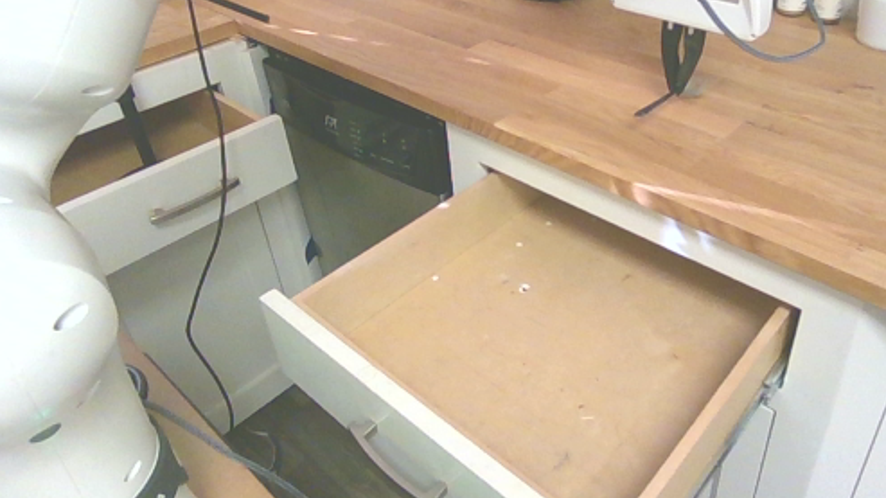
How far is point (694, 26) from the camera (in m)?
0.836
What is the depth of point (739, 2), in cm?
78.1
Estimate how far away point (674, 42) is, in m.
0.862
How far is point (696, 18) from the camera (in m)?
0.822
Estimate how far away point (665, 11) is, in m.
0.843
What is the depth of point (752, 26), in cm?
78.2
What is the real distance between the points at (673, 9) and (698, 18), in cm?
3.4
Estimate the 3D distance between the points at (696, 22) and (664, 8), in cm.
4.4
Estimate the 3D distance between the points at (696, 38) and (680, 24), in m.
0.026
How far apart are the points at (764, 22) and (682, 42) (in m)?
0.108
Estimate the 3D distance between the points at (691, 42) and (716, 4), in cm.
6.3
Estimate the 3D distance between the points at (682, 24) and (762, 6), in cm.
11.1
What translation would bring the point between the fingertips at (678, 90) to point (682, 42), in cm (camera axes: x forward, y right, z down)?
-4.6, -0.4, -5.5
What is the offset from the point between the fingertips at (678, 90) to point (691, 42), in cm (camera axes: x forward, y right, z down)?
-5.4, 0.5, -5.3
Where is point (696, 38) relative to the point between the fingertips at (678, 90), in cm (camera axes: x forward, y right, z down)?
-6.1, 1.0, -5.7
